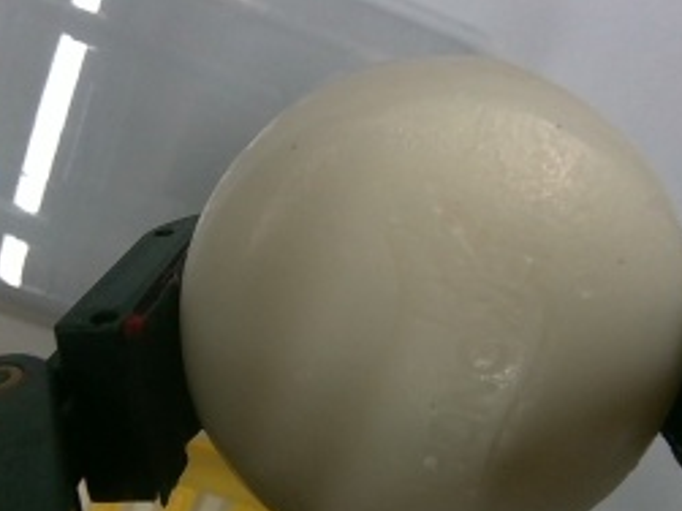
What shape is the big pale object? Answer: Round, like a ball
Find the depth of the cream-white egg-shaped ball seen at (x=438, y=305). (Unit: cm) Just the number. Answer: 7.0
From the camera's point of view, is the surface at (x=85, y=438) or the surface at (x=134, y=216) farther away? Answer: surface at (x=134, y=216)
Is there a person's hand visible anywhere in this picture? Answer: No, there is no hand in view.
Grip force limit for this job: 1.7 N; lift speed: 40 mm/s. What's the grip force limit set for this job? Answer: 1.7 N
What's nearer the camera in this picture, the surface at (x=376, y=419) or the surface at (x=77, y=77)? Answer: surface at (x=376, y=419)
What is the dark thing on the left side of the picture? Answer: It looks like a black gripper finger.
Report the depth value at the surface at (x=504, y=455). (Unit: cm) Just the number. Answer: 7.4
